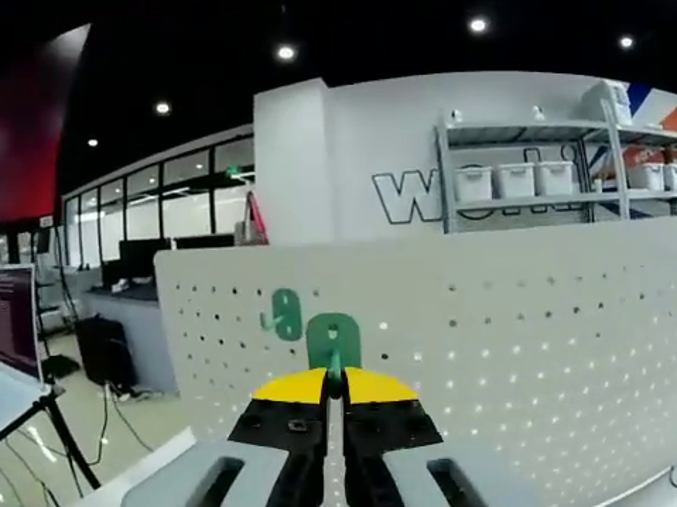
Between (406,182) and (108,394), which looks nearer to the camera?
(108,394)

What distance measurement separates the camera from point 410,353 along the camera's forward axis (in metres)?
0.214

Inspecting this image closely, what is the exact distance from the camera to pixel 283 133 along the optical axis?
2.518 m

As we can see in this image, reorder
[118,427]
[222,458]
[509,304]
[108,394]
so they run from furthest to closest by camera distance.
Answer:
[108,394]
[118,427]
[509,304]
[222,458]

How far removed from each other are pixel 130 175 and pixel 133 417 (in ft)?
13.813

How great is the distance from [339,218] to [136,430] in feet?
7.814

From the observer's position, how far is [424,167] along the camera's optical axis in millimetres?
2484

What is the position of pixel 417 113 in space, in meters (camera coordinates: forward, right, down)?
(2.456, 0.732, -1.272)

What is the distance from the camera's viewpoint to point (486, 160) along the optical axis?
2.314 meters

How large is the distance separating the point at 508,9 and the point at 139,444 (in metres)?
4.216

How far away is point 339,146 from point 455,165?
108.7 centimetres

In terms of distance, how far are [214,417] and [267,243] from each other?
235.8 cm

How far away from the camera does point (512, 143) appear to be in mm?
2166

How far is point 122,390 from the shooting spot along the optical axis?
65.78 inches

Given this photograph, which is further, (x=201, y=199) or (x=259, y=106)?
(x=201, y=199)

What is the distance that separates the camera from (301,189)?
2.498m

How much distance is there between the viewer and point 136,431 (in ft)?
4.245

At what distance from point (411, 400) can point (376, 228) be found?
8.508ft

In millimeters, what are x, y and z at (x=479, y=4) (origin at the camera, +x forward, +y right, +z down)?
(1663, 1230, -2090)

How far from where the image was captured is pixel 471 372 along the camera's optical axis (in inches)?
7.92

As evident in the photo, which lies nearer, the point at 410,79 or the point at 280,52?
the point at 280,52

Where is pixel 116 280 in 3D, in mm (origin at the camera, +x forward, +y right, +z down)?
(2095, -1943, 277)

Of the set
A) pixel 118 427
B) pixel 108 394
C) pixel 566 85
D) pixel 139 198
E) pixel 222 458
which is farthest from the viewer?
pixel 139 198
